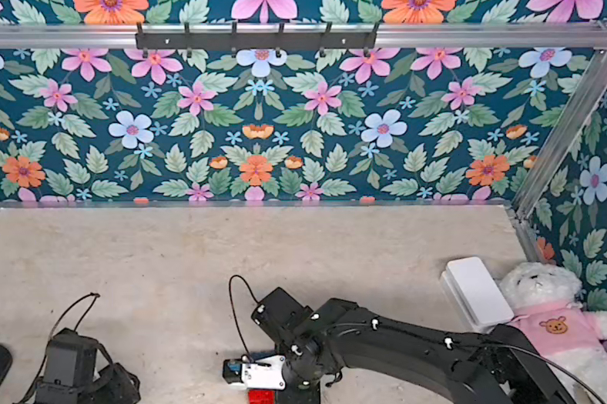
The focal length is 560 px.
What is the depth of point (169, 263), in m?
1.129
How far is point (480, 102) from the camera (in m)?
1.071
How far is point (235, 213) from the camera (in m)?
1.213
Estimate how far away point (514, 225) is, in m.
1.205
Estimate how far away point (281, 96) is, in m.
1.062
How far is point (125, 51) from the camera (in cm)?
98.8
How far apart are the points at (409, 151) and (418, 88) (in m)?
0.149
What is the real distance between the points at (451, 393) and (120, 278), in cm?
72.7
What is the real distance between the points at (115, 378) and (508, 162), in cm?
92.1
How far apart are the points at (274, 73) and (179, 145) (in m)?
0.245
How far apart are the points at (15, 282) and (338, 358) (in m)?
0.698
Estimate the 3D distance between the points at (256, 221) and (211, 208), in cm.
10.2
